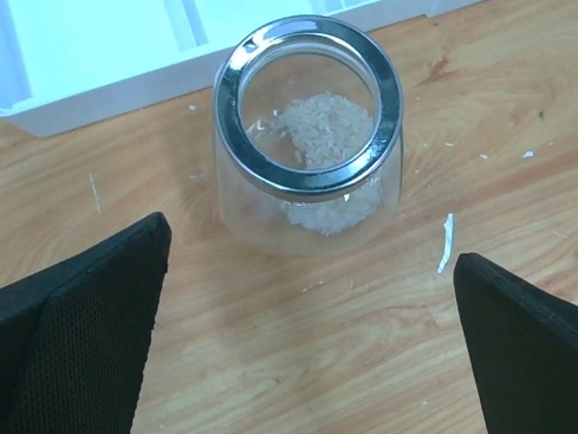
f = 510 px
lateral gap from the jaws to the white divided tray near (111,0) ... Left: 12.0 centimetres
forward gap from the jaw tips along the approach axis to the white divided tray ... 19.1 centimetres
